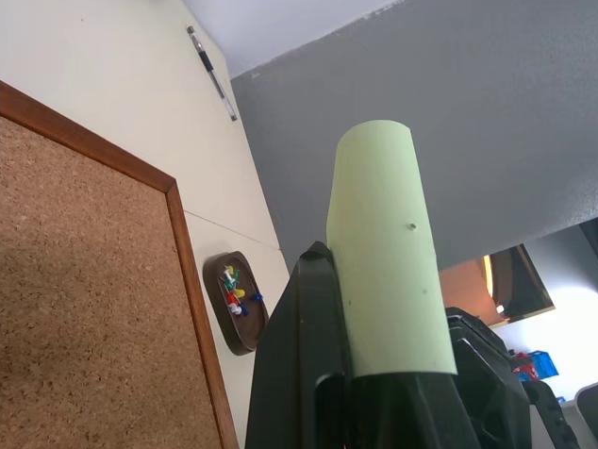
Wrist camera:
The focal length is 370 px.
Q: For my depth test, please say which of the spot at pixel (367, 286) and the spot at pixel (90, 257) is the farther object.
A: The spot at pixel (90, 257).
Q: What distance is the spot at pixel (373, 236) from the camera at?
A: About 3 in.
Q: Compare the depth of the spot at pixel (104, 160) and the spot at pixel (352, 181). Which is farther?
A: The spot at pixel (104, 160).
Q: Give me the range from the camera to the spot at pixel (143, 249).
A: About 9 in.
